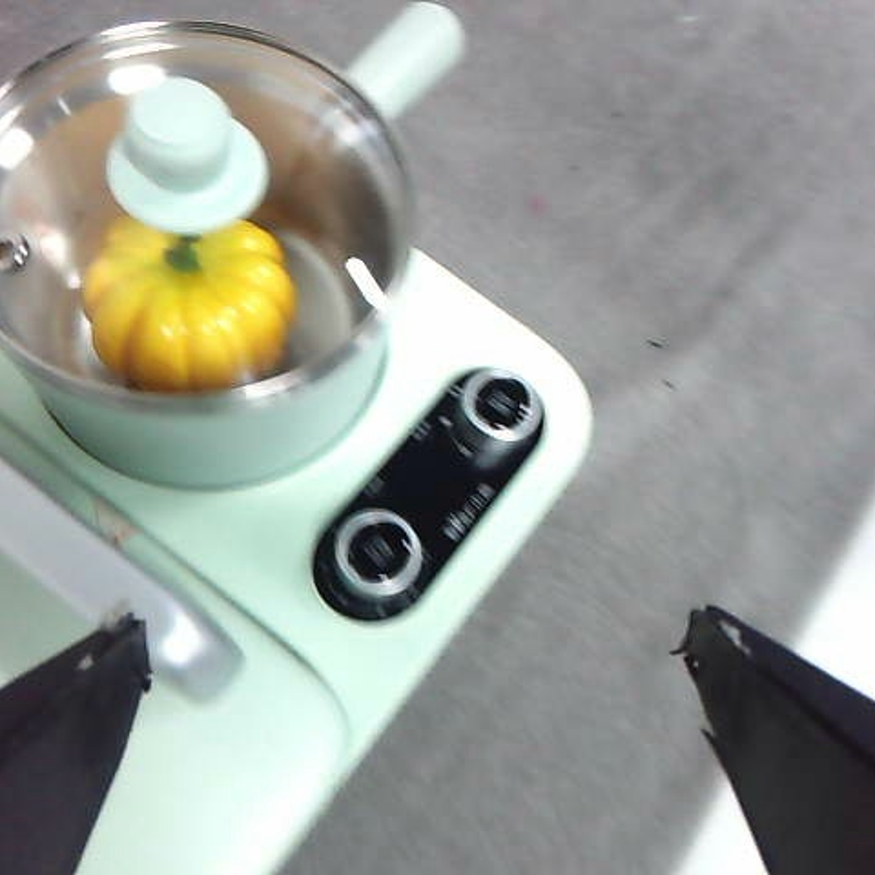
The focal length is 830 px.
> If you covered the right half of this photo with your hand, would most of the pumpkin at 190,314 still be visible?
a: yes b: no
a
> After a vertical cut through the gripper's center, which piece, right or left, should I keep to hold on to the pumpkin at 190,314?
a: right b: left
b
